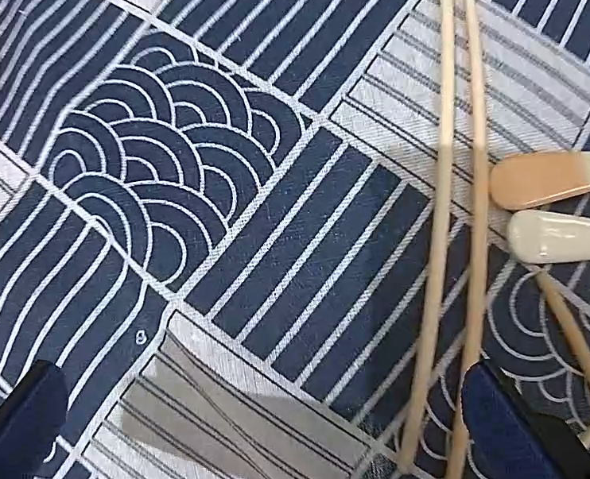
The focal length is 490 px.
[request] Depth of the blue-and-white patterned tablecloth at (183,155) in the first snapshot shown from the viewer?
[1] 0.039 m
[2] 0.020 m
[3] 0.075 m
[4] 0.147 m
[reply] 4
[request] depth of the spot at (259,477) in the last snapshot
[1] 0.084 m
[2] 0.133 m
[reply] 2
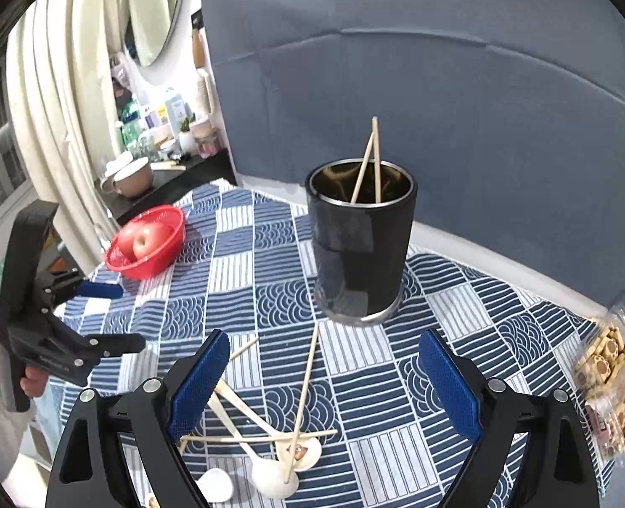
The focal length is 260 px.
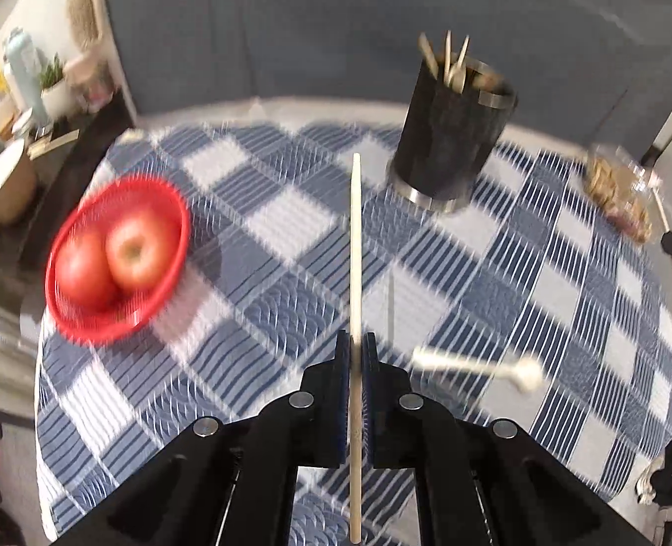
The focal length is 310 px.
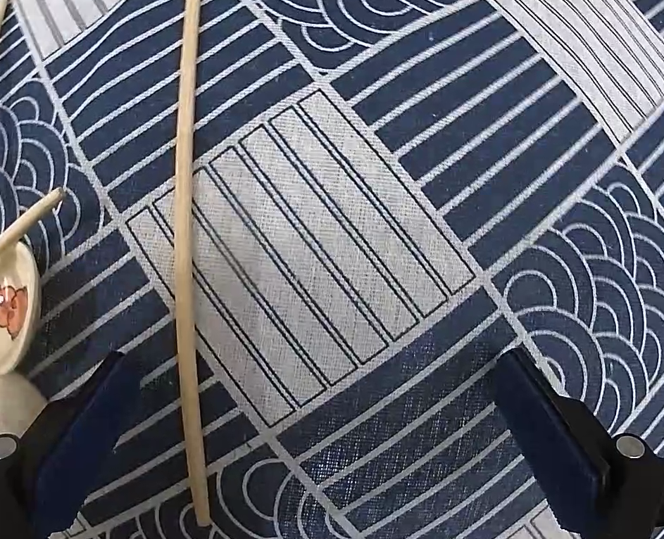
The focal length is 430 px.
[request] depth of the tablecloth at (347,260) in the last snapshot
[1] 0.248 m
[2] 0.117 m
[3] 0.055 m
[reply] 2
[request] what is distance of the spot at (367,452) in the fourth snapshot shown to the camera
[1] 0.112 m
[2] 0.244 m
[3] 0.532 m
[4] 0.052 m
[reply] 1
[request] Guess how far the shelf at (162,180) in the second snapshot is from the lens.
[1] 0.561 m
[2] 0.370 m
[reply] 1
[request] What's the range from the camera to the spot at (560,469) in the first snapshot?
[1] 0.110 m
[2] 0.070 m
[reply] 2
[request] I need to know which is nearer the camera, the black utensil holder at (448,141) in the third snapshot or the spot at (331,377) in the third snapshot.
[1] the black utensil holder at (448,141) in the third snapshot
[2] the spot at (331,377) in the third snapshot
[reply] 2
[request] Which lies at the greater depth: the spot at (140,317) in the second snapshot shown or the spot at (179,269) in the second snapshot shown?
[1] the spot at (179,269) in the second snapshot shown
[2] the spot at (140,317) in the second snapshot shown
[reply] 1
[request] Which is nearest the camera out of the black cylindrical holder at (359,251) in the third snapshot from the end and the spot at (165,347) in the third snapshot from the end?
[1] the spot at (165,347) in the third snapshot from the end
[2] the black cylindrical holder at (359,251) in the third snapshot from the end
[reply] 2
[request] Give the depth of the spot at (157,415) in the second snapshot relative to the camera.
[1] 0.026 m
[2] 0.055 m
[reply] 2
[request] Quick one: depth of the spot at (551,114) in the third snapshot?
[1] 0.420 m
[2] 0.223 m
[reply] 1
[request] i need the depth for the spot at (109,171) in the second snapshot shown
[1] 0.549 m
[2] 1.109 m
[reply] 1
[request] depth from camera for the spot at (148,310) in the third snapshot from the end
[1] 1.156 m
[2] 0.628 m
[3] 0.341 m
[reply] 3
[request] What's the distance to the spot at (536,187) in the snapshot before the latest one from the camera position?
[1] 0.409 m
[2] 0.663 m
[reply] 1
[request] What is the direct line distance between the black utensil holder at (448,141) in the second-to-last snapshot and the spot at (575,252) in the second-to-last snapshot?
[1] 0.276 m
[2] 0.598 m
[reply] 1
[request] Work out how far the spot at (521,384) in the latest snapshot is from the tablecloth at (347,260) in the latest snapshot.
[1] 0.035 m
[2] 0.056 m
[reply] 2
